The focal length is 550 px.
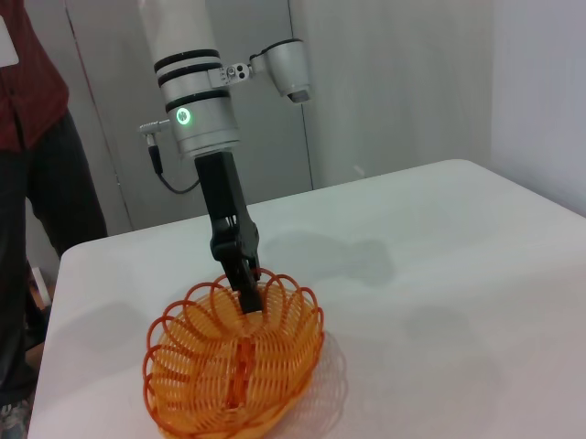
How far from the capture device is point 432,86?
96.5 cm

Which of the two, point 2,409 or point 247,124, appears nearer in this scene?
point 2,409

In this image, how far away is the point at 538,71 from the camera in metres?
0.698

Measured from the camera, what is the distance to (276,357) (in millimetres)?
444

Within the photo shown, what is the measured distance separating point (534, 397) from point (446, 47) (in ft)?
2.054

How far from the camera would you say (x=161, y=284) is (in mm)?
622

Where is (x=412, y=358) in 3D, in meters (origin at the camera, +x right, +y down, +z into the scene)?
(0.096, 0.117, 0.473)

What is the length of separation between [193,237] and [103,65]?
1.159m

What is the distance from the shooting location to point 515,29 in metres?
0.719

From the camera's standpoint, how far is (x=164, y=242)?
0.716 meters

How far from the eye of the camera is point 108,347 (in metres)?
0.529

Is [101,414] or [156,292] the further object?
[156,292]

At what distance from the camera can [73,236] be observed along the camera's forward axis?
1.361 meters

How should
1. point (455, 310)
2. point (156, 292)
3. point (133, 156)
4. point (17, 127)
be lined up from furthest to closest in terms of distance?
point (133, 156) > point (17, 127) > point (156, 292) > point (455, 310)

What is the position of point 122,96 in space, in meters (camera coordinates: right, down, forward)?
(-0.545, -0.385, 1.721)

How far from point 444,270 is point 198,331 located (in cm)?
27.2

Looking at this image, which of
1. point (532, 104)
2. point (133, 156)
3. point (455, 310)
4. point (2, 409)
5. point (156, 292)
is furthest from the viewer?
point (133, 156)

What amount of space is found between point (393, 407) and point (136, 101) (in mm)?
1518

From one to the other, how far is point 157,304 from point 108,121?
1.311m

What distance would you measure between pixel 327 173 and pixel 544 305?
4.091 ft

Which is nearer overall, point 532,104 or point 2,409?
point 532,104

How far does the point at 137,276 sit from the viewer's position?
0.644 m

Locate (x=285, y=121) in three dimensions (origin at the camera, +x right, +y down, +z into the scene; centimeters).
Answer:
(-4.6, -33.6, 185.5)
